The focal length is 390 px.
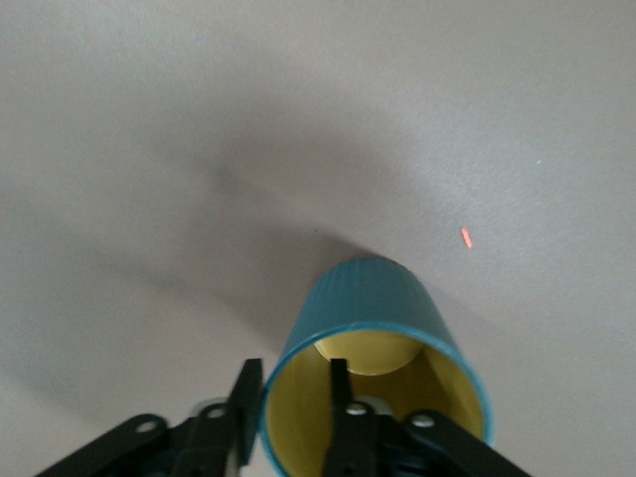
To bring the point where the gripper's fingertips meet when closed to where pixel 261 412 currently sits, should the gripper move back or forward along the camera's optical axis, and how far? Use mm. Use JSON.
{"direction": "back", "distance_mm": 20}

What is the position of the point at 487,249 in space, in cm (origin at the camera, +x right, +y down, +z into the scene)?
(9.0, 0.5, 20.6)

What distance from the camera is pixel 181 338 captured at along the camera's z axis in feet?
0.782

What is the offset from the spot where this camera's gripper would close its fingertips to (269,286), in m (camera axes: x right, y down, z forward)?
(-0.019, -0.033, 0.061)

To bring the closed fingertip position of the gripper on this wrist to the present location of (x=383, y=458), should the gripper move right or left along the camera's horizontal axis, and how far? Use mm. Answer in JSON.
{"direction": "right", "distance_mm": 28}

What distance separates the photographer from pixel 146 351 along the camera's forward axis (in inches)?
9.56

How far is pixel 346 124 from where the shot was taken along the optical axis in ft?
0.658

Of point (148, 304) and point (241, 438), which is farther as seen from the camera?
point (148, 304)

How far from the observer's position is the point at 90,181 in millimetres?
223

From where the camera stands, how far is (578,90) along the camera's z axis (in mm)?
185

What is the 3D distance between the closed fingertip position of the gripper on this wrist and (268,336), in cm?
7.0

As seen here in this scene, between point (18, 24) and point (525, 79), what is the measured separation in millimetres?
269

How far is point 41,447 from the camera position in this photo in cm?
26.9

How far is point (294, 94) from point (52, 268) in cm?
18.4

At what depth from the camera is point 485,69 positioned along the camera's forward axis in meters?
0.188

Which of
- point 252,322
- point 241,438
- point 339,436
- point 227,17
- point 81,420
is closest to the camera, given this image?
point 339,436

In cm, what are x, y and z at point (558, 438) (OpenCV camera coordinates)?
(14.1, 11.7, 22.4)

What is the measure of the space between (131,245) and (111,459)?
0.156 m

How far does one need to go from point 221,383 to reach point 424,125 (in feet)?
0.637

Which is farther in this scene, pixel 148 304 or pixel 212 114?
pixel 148 304

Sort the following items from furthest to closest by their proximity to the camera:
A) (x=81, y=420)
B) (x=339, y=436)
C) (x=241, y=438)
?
1. (x=81, y=420)
2. (x=241, y=438)
3. (x=339, y=436)

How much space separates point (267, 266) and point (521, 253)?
0.139 m

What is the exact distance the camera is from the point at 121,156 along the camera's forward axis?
21.8cm

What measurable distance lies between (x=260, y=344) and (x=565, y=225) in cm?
18.2

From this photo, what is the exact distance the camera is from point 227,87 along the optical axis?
0.204 metres

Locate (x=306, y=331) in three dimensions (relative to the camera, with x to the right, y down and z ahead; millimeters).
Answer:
(-5, 33, 138)

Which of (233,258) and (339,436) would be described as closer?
(339,436)
